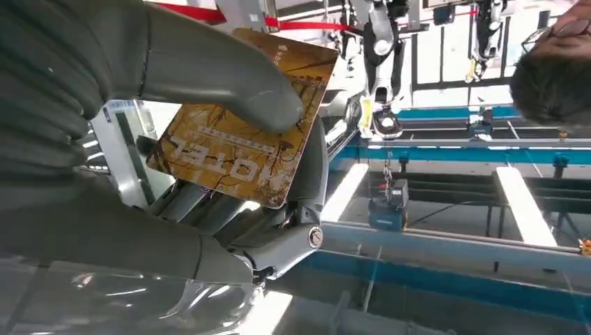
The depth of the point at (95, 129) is 141.4 in.
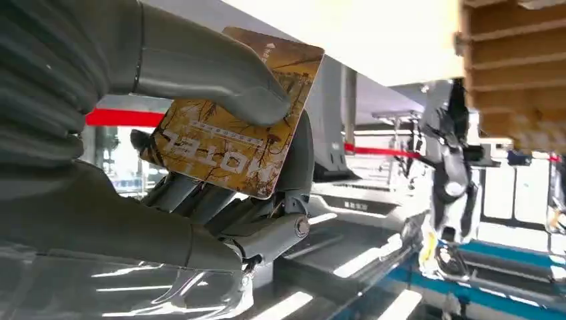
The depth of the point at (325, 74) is 56.7 in.
